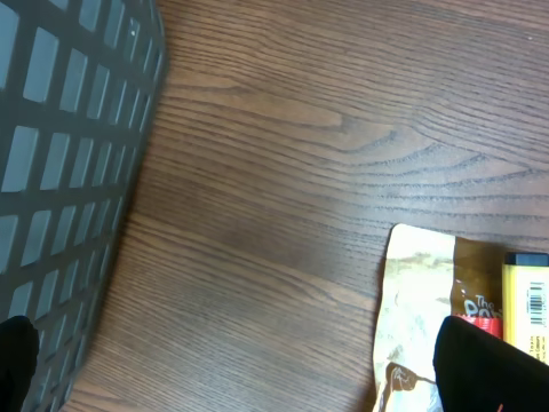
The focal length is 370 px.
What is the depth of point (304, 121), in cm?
28.4
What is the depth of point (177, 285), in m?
0.312
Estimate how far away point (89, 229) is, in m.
0.226
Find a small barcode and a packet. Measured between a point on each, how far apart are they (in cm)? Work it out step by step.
Small barcode: at (538, 302), depth ≈ 22.4 cm
Packet: at (443, 268), depth ≈ 26.2 cm
Gap across the image ≈ 3.9 cm
Depth gap = 26.2 - 22.4 = 3.8 cm
Total distance = sqrt(gap across the image^2 + depth gap^2) = sqrt(3.9^2 + 3.8^2) = 5.4 cm
